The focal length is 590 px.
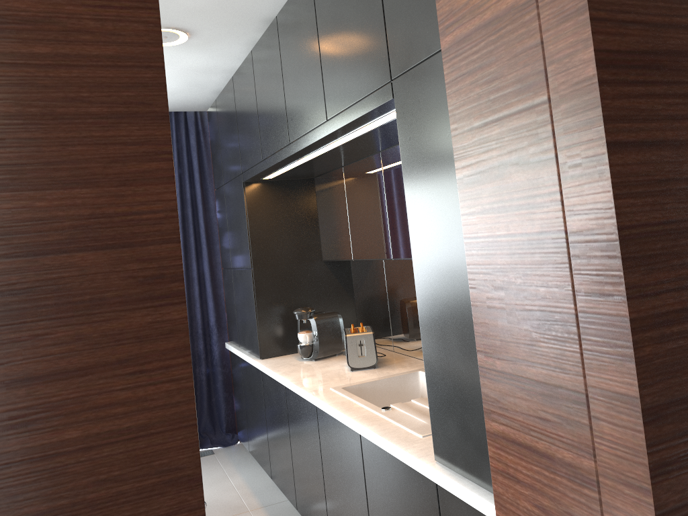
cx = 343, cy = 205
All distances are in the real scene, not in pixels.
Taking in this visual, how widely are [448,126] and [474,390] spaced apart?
698 millimetres

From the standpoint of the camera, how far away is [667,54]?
998 mm

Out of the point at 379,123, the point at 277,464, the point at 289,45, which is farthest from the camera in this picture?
the point at 277,464

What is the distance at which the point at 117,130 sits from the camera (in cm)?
65

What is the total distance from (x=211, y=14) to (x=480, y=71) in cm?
190

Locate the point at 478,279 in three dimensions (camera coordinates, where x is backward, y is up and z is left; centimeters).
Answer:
(-126, -16, -29)

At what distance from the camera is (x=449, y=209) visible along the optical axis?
160 cm

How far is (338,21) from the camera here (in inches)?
85.6

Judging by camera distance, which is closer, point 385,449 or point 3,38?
point 3,38

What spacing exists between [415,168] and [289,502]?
246 cm

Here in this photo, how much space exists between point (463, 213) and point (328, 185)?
243 cm

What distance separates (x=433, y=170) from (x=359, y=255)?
5.66 feet

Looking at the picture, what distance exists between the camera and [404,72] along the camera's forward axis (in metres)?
1.78

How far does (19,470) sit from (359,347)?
258 centimetres

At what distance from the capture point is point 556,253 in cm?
104

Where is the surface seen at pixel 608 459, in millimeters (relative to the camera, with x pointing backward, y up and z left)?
(-972, -417, -433)

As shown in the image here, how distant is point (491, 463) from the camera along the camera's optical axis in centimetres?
127

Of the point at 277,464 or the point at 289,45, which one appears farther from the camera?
the point at 277,464

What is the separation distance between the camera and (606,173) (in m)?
0.93

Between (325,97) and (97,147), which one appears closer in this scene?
(97,147)

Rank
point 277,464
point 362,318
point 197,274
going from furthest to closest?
point 197,274, point 362,318, point 277,464

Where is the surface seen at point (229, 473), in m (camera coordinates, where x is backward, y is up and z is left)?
(-3.89, -1.76, 0.75)

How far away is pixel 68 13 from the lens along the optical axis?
64cm
